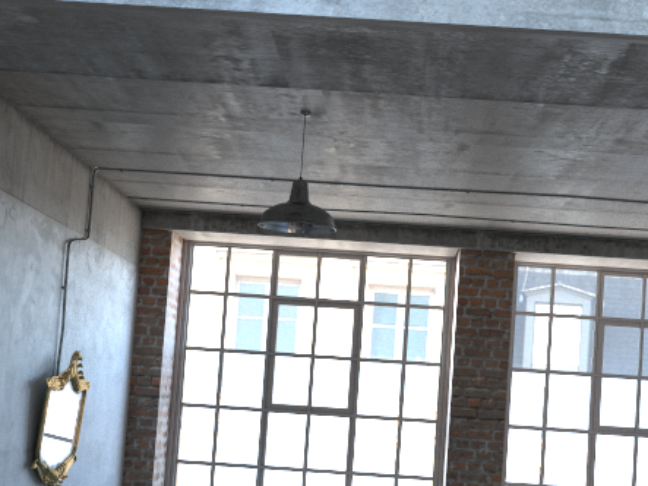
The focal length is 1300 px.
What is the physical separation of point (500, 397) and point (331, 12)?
855cm

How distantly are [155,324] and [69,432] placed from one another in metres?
2.76

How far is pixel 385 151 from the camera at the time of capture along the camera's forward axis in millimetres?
9458

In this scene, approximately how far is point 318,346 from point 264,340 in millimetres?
580

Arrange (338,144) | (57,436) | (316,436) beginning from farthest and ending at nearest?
(316,436) → (57,436) → (338,144)

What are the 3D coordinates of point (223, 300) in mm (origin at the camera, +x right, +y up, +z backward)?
(-1074, -621, -13875)

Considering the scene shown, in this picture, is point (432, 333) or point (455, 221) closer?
point (455, 221)

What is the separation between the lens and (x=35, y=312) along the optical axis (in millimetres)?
9577

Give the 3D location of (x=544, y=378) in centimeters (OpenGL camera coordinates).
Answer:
(244, -150, -1420)

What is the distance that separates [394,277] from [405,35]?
895cm

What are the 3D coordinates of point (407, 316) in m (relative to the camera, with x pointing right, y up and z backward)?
(0.89, -0.79, -13.71)

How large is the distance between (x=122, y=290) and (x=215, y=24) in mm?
7708

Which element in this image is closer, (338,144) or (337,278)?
(338,144)

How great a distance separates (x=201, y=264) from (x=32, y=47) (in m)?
8.48

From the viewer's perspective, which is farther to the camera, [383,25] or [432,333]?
[432,333]

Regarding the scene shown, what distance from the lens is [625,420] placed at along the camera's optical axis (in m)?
13.5

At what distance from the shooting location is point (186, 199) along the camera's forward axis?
1240 centimetres

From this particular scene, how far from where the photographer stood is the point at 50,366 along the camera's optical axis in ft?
32.9

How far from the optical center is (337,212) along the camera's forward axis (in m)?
12.5

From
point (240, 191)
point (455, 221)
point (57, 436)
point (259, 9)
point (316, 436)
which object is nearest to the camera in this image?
point (259, 9)

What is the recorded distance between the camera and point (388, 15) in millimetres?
4764

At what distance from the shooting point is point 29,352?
9473mm

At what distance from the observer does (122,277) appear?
12.4 m
